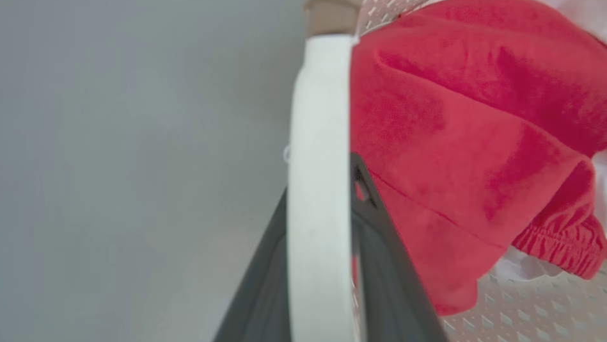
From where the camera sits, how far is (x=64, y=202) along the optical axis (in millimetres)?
204

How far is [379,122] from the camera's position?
12.6 cm

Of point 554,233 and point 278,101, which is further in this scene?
point 278,101

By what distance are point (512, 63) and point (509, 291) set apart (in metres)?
0.149

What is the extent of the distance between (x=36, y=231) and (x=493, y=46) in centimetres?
28.1

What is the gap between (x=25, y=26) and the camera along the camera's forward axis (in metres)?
0.197

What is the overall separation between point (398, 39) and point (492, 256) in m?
0.102

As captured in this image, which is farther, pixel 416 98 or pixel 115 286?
pixel 115 286

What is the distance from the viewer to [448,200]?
0.128m

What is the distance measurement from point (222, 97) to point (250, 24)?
0.053 meters

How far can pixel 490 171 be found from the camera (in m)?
0.130

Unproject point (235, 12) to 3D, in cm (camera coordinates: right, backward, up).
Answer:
(-4.7, -20.5, 10.8)

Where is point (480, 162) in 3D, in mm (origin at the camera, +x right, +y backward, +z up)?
(75, -129, 4)

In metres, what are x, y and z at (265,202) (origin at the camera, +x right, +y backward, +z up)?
(-0.025, -0.212, -0.020)

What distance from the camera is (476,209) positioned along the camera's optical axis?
13.0 centimetres

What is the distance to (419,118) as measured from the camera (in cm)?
12.4

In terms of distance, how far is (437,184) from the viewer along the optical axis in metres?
0.127

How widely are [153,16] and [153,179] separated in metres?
0.108

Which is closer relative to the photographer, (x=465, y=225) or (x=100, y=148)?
(x=465, y=225)

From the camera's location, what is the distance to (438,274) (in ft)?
0.437
